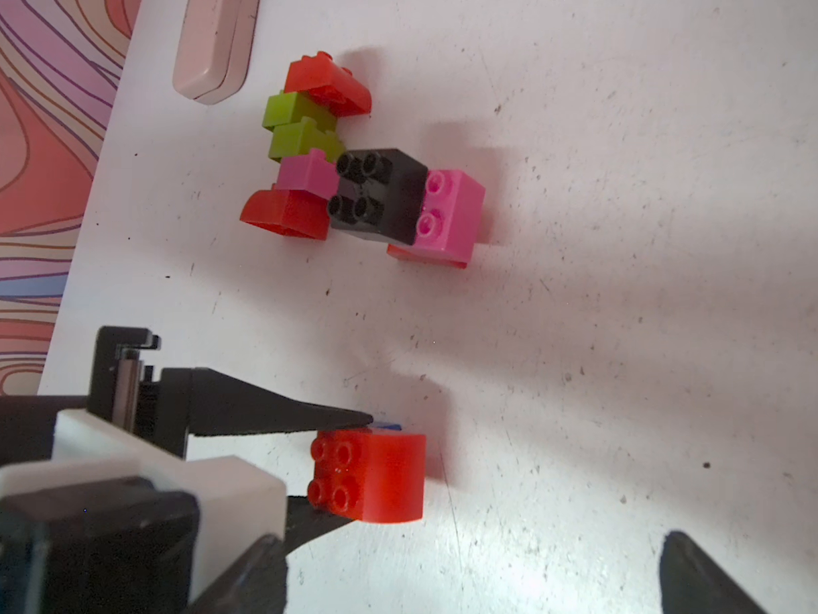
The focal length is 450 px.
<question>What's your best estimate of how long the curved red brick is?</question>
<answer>approx. 2.0 inches</answer>
